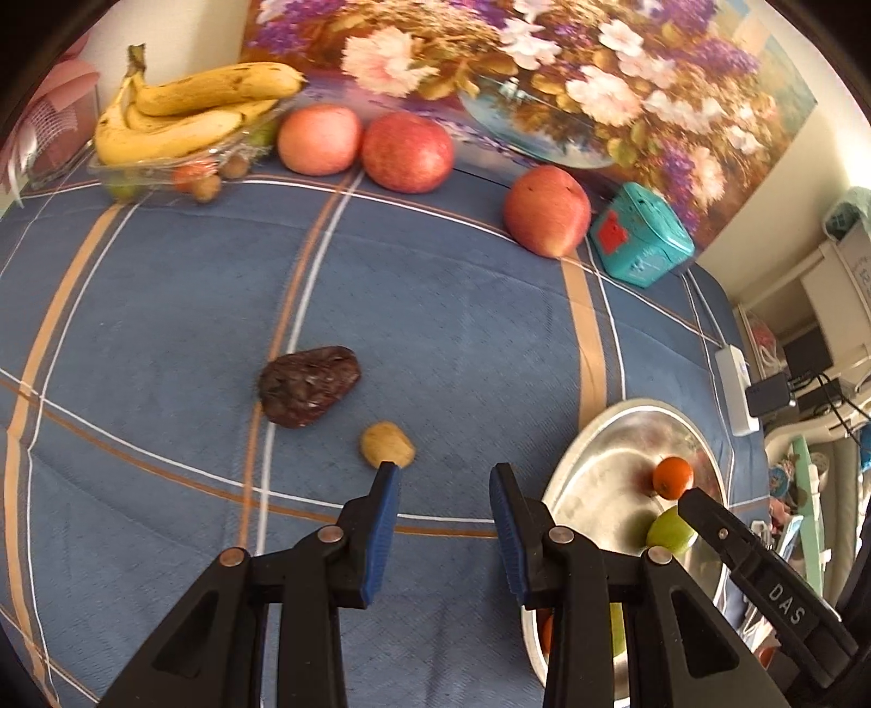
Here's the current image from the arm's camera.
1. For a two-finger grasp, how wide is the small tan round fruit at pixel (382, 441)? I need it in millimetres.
Around 23 mm across.
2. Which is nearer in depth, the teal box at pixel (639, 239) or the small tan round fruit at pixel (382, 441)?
The small tan round fruit is the nearer one.
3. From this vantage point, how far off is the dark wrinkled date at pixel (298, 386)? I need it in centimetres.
About 14.5 cm from the camera.
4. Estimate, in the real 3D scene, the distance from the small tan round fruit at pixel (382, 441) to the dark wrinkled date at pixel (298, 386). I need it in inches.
My estimate is 1.9 in.
